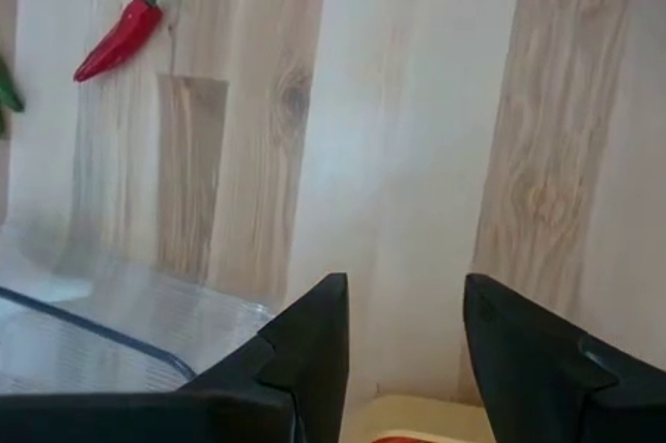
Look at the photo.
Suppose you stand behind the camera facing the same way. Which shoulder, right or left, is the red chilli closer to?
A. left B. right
A
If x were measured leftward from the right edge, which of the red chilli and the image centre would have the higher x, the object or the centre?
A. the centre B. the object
B
